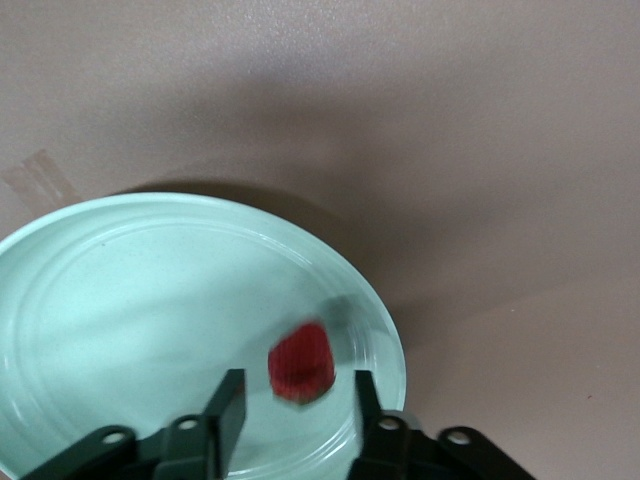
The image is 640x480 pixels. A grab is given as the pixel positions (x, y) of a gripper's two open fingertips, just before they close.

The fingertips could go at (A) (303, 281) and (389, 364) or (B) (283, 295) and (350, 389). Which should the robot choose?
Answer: B

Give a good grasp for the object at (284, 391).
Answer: [[245, 356], [354, 351]]

